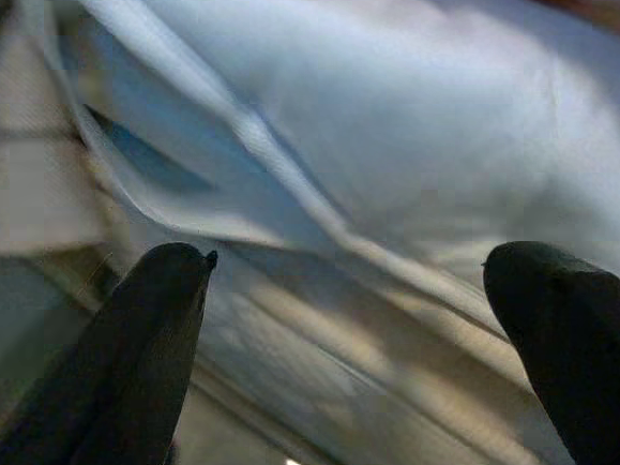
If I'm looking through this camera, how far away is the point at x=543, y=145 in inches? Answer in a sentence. It's 3.8 in away.
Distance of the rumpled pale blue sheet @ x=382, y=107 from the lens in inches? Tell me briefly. Depth: 3.8 in.
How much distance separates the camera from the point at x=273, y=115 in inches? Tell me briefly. Roughly 4.3 in from the viewpoint.
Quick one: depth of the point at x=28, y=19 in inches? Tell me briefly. Approximately 5.7 in.
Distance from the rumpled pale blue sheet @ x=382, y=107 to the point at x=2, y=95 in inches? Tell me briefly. About 5.9 in apart.
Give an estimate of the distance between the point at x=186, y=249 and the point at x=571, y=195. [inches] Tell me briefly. Straight line: 3.5 in.
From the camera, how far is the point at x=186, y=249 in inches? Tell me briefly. Approximately 3.7 in.
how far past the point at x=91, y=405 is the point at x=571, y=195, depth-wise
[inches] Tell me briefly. About 1.7 in further away.
